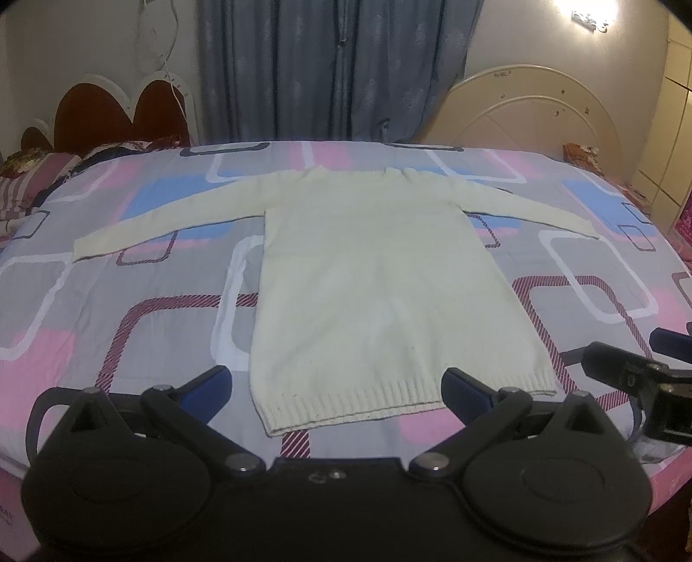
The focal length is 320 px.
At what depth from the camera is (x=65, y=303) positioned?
36.5 centimetres

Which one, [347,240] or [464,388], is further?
[347,240]

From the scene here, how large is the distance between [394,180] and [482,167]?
0.998 feet

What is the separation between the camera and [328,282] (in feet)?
1.393

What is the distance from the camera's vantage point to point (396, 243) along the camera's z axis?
0.494 m

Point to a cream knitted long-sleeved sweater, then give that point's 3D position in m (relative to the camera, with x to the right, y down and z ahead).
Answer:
(381,277), at (0.060, -0.021, 0.438)

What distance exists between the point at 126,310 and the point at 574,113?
242.6cm

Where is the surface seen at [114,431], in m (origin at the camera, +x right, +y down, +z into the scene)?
(-0.055, 0.034, 0.060)

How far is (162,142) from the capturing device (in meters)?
1.371

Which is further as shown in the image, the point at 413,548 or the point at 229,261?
the point at 229,261

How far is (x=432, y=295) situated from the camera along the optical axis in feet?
1.367

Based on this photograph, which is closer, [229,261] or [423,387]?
[423,387]

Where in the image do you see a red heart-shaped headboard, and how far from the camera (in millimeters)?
[117, 113], 1253 millimeters

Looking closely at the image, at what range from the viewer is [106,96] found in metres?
1.170

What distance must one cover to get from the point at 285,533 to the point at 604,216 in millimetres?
957

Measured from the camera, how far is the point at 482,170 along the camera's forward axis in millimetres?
740

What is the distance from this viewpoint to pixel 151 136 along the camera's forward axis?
1.400m

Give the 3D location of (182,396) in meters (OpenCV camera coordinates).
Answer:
(-0.054, 0.036, 0.100)

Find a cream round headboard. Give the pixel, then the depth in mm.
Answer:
[536,113], 1459 mm
